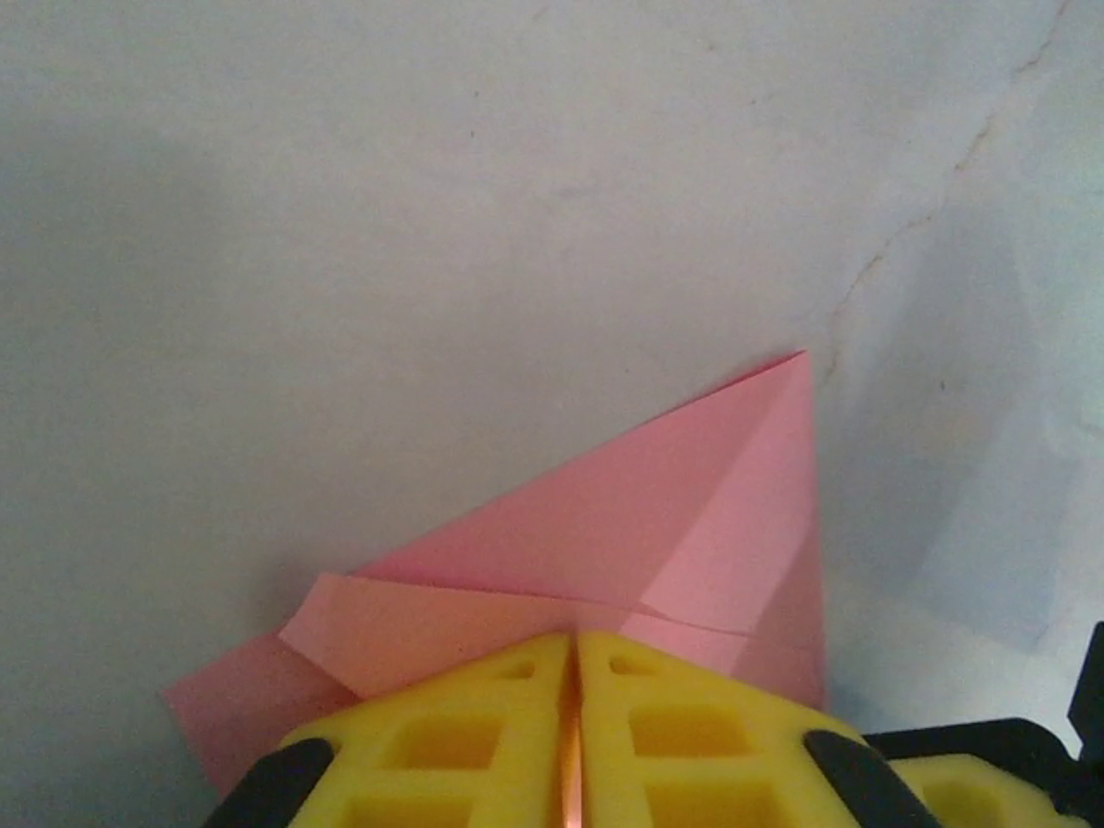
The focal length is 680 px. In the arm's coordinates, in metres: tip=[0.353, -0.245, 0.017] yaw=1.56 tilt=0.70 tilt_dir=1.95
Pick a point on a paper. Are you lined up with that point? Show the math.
Paper: pixel (654, 501)
Spot straight below the gripper: (561, 663)
Error right in the picture ≈ 0.017 m
Error up in the picture ≈ 0.021 m
Picture right, in the arm's axes = (cos(yaw), sin(yaw)) = (cos(1.56), sin(1.56)) = (0.011, 1.000)
Picture up, in the arm's axes = (-sin(yaw), cos(yaw)) = (-1.000, 0.011)
Move = error right × picture right + error up × picture up = 0.017 × (0.011, 1.000) + 0.021 × (-1.000, 0.011) = (-0.021, 0.017) m
Goal = tip + move = (0.353, -0.245) + (-0.021, 0.017) = (0.332, -0.228) m
Distance to move = √((-0.021)² + 0.017²) = 0.027 m
Lined up (within 0.02 m)? 0.027 ≥ 0.02, so no
